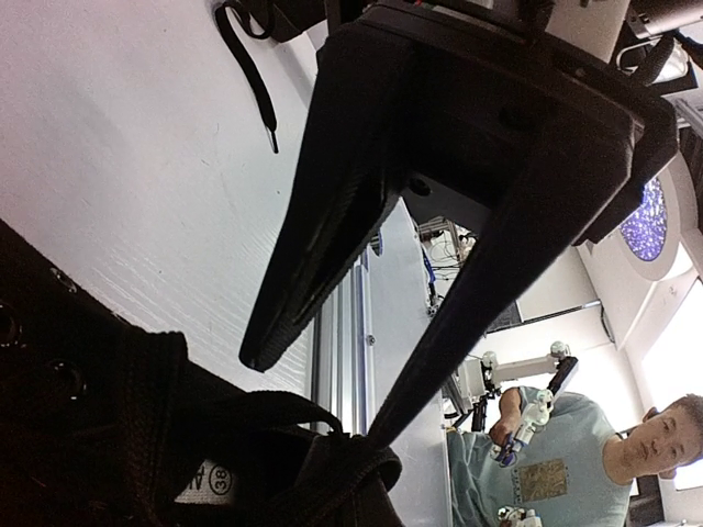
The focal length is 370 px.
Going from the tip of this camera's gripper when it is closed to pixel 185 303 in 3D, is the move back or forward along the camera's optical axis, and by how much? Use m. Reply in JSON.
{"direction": "forward", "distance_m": 0.068}

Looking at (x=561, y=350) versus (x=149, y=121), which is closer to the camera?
(x=149, y=121)

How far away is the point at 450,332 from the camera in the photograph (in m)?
0.070

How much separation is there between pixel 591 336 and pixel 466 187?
4988 mm

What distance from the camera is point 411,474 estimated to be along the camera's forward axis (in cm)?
41.7

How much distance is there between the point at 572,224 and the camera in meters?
0.061

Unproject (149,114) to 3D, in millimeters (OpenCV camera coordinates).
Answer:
(-97, -71, 162)

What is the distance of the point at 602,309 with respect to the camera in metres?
4.064

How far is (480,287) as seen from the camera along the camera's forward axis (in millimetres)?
68

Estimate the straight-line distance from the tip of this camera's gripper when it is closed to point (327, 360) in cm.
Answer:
18.6

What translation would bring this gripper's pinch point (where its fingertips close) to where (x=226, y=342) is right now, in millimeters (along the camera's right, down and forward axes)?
(-60, -8, 90)

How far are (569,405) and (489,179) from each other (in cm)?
108.8

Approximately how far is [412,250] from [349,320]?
1.690 ft

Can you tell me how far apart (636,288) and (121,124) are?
438.8 cm

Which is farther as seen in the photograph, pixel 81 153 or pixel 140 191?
pixel 140 191

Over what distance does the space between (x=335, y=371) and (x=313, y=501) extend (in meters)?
0.221

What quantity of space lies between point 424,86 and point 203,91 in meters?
0.183

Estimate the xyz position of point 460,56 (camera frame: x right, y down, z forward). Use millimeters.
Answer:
(25, -43, 69)

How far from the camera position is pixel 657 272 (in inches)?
96.41

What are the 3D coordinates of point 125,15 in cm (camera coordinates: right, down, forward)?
(-11.7, -13.0, 14.9)

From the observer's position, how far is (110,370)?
65 millimetres

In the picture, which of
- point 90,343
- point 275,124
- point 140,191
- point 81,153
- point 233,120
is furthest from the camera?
point 275,124

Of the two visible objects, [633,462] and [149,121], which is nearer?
[149,121]

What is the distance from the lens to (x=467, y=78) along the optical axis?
73 millimetres

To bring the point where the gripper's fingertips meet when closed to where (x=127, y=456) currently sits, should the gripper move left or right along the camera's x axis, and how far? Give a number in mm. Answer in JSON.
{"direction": "left", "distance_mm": 39}

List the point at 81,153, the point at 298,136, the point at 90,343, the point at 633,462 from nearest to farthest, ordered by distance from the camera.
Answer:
the point at 90,343 < the point at 81,153 < the point at 298,136 < the point at 633,462

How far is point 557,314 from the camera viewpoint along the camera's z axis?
4.334 m
